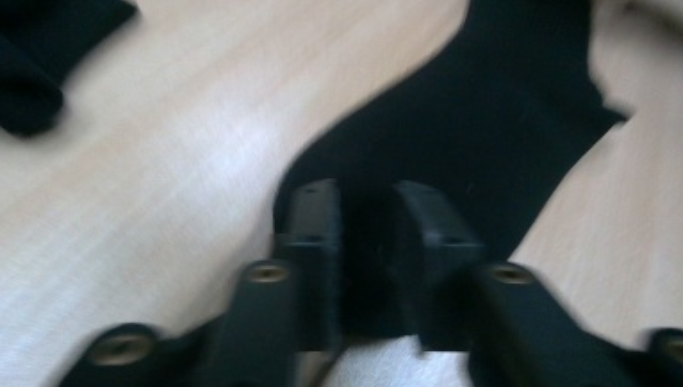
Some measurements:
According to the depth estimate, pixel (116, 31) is 0.146 m from the camera.
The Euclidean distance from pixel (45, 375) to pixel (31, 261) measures 0.030 m.
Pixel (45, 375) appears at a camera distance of 0.087 m.
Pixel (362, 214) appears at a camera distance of 0.111 m.
